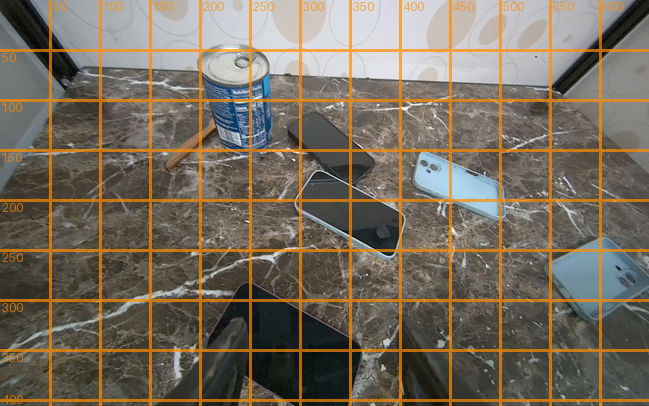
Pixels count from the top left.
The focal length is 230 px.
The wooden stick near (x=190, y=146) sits 34 centimeters from the camera.
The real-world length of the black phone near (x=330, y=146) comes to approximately 15 centimeters.
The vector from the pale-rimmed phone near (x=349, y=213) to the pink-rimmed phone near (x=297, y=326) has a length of 15 centimeters.
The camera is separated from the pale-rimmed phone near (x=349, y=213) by 32 centimeters.
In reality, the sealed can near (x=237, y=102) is 8 centimeters wide.
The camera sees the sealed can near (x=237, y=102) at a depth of 28 centimeters.
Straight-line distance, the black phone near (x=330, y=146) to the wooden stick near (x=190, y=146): 22 centimeters.
